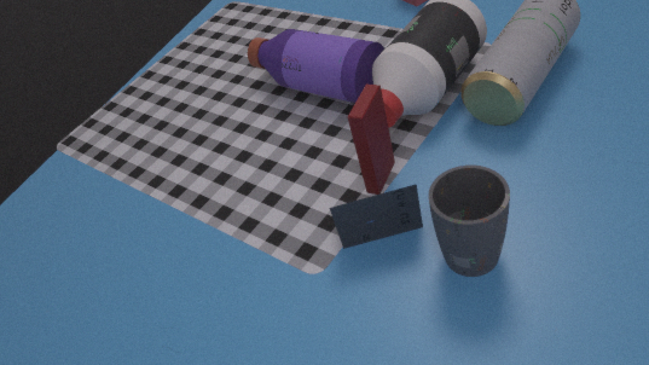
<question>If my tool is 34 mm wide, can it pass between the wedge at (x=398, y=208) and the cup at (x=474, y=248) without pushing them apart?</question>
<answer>nope</answer>
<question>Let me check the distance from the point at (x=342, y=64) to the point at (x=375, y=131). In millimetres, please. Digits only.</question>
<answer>106</answer>
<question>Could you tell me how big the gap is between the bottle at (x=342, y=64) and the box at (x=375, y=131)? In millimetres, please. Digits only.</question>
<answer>64</answer>
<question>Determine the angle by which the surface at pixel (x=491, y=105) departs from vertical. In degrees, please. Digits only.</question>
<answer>0</answer>
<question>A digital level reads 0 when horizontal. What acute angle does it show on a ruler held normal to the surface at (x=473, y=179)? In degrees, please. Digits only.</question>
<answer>1</answer>
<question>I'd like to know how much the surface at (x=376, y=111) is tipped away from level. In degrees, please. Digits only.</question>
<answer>90</answer>
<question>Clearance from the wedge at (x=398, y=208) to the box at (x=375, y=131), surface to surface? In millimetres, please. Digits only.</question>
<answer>8</answer>
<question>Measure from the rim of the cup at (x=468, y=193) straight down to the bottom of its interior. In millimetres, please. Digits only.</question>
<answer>62</answer>
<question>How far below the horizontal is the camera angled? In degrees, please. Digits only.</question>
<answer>44</answer>
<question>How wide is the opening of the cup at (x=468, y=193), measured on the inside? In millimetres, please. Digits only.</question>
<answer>43</answer>
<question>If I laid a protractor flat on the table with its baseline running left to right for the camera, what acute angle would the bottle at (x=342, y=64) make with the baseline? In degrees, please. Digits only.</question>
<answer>34</answer>
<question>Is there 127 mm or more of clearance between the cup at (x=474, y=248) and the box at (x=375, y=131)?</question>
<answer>nope</answer>
